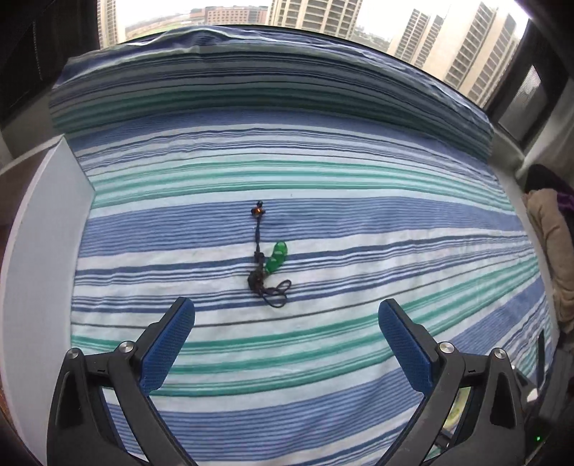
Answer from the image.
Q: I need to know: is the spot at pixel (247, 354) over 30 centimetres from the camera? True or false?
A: false
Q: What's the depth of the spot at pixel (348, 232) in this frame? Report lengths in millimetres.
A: 234 millimetres or so.
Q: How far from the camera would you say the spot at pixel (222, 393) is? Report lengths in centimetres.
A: Estimated at 13.9 centimetres.
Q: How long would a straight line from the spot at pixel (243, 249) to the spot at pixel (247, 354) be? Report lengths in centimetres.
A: approx 9.5 centimetres
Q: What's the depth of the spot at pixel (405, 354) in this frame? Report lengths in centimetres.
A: About 7.4 centimetres.
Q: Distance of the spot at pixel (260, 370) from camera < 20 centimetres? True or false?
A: true
